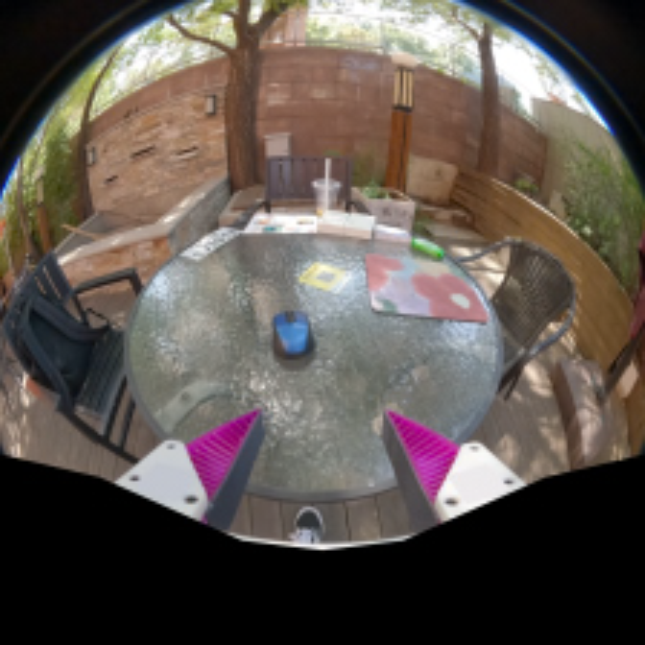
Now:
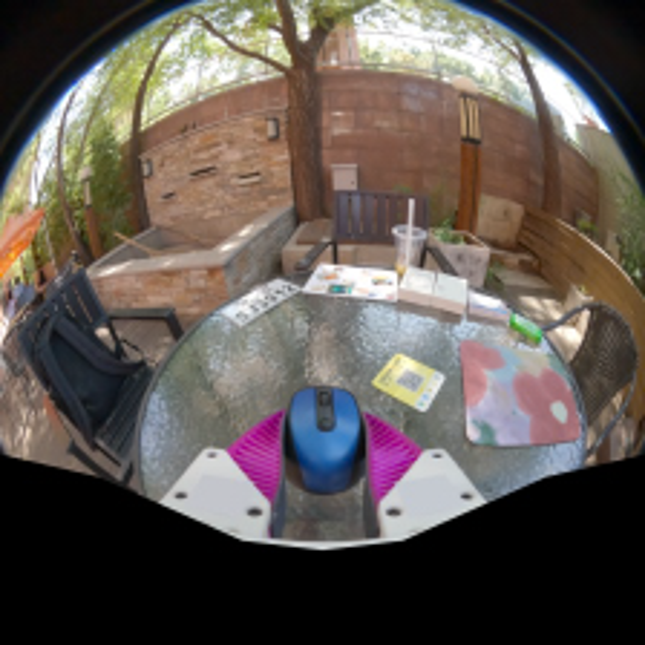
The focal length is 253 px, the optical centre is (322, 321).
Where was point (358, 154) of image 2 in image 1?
[292, 123]
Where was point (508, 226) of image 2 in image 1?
[440, 185]
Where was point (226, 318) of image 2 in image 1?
[183, 258]
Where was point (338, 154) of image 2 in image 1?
[272, 124]
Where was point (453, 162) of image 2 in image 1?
[386, 128]
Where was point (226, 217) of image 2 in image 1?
[164, 193]
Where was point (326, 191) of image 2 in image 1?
[260, 159]
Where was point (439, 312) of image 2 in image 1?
[350, 238]
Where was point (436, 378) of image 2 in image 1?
[346, 275]
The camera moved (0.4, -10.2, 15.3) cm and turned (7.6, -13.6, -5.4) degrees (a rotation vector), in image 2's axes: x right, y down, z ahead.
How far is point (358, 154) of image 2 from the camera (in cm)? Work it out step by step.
Match in image 1: (292, 123)
Lens distortion: too large to triangulate
Depth: about 265.9 cm
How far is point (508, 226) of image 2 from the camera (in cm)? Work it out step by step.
Match in image 1: (440, 185)
Lens distortion: too large to triangulate
Depth: about 262.3 cm
